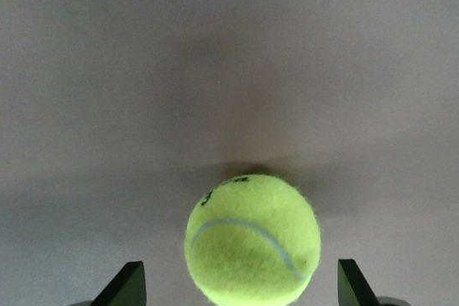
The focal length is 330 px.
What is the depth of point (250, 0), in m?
0.140
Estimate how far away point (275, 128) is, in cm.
17.3
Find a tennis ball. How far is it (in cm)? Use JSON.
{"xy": [253, 243], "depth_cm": 14.8}
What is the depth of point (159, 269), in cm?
22.6
